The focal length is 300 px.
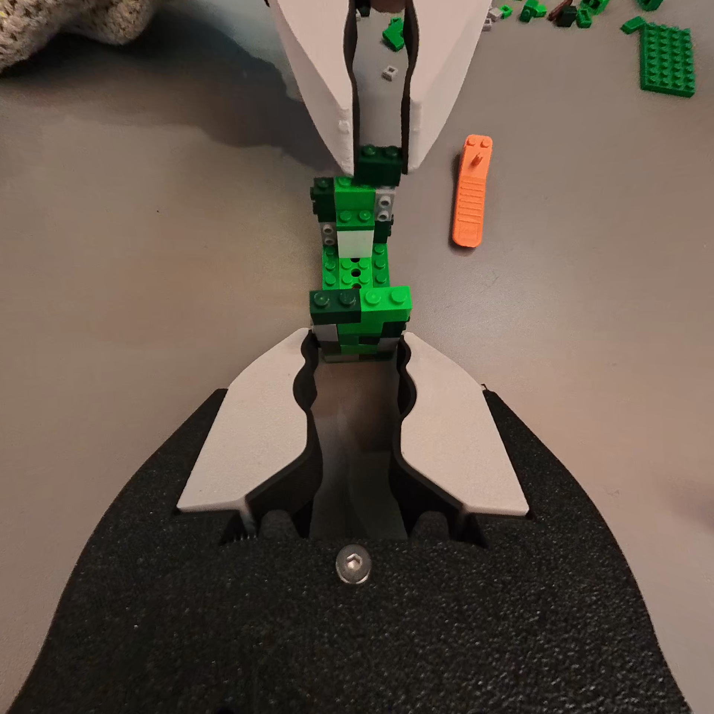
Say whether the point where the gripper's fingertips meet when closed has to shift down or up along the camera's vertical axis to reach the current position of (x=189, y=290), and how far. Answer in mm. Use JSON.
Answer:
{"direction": "up", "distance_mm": 26}

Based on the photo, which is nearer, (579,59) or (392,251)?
(392,251)

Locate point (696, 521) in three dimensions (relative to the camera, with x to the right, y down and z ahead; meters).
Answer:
(0.146, 0.071, 0.129)

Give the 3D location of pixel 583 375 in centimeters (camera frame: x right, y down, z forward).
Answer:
(11.2, 0.9, 14.8)

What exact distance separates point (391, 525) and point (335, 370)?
2.86 inches

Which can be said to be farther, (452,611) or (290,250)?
(290,250)

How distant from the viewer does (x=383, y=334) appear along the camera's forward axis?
0.370ft

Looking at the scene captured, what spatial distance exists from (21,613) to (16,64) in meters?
0.330

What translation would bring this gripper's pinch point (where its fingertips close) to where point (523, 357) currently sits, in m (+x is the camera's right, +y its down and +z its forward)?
(0.083, 0.010, 0.007)

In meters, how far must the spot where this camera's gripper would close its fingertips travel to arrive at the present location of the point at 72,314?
0.148

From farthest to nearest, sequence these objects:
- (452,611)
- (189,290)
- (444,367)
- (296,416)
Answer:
1. (189,290)
2. (444,367)
3. (296,416)
4. (452,611)

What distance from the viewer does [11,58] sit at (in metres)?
0.188

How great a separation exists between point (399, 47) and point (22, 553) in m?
0.354

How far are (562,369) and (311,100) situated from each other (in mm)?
157

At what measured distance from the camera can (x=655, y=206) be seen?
0.579 ft

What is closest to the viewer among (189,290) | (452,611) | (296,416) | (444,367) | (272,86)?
(452,611)

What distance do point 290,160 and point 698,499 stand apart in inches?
10.64

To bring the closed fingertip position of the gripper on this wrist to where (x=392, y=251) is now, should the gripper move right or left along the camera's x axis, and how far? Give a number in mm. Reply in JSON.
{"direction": "right", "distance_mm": 20}

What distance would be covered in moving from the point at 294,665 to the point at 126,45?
0.349 metres

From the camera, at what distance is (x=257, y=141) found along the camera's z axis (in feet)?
0.619

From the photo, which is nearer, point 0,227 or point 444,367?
point 444,367

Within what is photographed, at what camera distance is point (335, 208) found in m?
0.122

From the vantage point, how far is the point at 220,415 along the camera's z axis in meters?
0.083

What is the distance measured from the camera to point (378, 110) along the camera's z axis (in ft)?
0.647

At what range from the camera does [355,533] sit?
127 mm

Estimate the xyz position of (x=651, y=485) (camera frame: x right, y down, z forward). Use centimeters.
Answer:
(13.1, 5.7, 13.3)

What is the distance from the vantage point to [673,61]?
20.7 cm
